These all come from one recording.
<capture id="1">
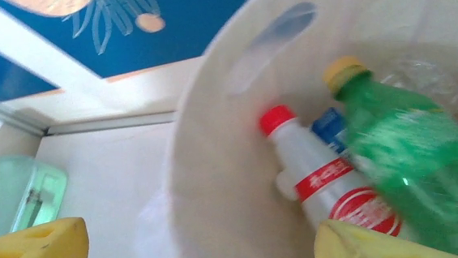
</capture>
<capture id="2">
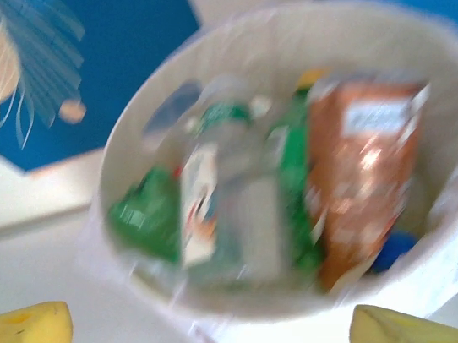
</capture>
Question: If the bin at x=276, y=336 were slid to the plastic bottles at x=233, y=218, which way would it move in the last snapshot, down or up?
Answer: up

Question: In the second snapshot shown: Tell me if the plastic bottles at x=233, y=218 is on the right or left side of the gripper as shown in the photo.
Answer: right

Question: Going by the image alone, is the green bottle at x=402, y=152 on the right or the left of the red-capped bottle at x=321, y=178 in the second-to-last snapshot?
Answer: right

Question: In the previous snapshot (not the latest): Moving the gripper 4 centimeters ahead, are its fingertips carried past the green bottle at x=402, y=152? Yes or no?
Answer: No

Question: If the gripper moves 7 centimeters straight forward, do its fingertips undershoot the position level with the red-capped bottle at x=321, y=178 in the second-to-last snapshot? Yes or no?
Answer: Yes

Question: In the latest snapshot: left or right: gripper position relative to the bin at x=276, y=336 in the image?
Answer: left

